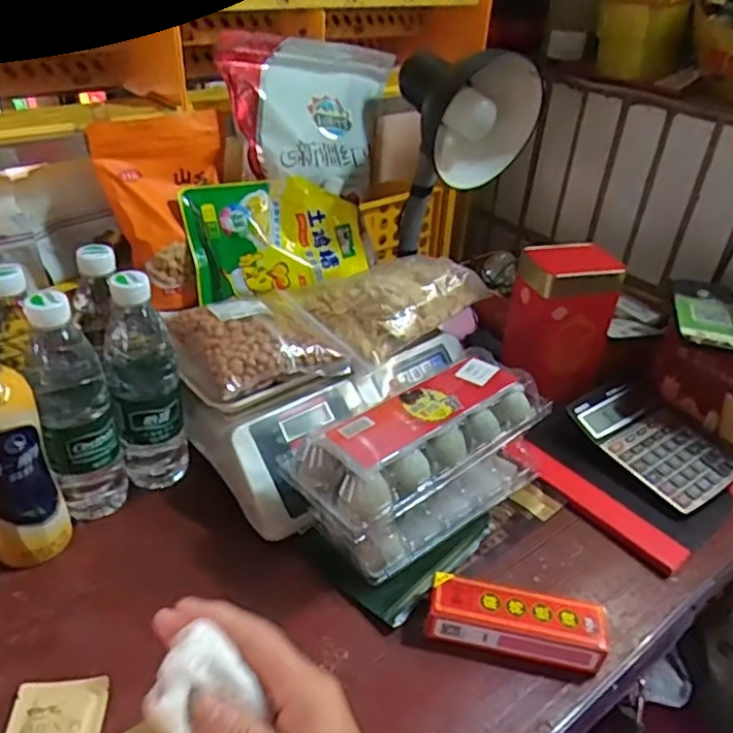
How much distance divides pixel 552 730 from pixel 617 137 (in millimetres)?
685

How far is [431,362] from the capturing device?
0.695m

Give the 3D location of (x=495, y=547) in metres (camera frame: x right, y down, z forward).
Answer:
(0.114, 0.161, 0.558)

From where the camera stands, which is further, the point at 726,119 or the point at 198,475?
the point at 726,119

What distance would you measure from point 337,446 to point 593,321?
318 millimetres

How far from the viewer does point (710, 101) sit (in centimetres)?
73.9

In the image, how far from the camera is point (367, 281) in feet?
2.212

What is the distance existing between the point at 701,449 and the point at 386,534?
0.324m

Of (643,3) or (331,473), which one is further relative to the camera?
(643,3)

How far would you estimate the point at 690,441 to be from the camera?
61.0 centimetres

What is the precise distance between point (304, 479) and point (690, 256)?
532 millimetres

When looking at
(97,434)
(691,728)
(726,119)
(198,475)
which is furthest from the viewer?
(691,728)

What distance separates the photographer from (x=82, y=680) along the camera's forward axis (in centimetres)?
45.0

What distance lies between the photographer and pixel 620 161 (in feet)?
2.628

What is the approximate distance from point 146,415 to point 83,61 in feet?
1.471

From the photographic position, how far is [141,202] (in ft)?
2.105

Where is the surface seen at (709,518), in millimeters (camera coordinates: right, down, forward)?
(305, 135, 559)

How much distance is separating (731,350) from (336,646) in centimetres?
42.9

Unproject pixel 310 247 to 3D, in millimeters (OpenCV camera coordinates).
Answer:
(-63, -133, 698)

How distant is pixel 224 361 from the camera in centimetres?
55.2

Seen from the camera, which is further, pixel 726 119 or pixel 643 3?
pixel 643 3

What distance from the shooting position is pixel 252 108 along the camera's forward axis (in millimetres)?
661

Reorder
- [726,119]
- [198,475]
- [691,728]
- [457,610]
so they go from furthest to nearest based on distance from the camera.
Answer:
[691,728] → [726,119] → [198,475] → [457,610]
